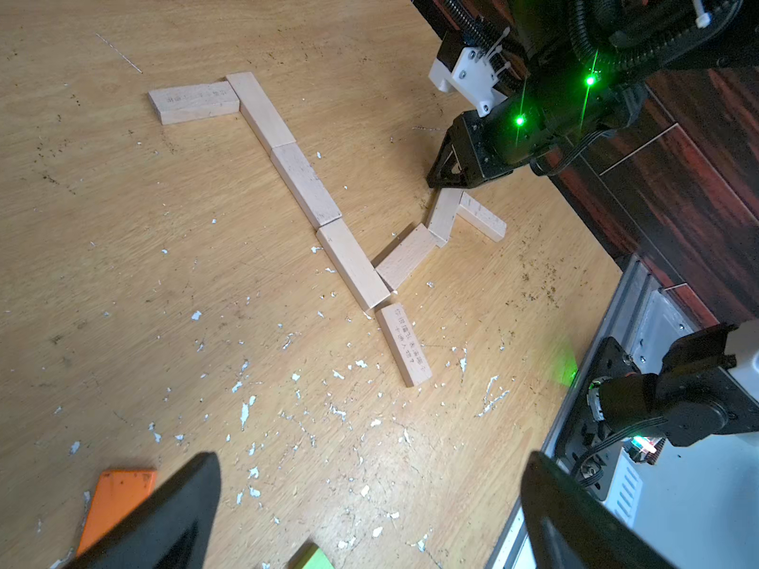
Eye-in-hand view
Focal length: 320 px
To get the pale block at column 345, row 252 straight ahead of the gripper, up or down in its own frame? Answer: Down.
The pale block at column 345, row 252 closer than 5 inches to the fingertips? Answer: No.
